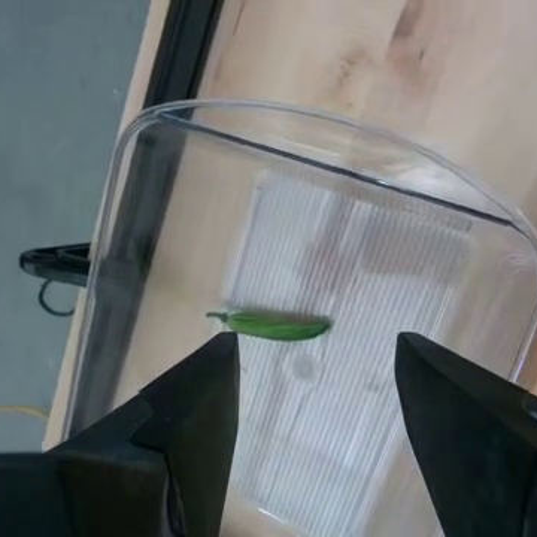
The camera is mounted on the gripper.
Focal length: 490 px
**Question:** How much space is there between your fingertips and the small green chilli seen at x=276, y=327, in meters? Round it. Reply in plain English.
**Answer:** Straight-line range from the fingertips to the small green chilli seen at x=276, y=327: 0.17 meters.

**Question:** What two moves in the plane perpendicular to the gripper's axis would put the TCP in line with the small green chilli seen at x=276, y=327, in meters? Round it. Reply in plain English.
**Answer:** The sideways and vertical offset from the gripper's axis to the small green chilli seen at x=276, y=327 is 0.01 meters left and 0.07 meters down.

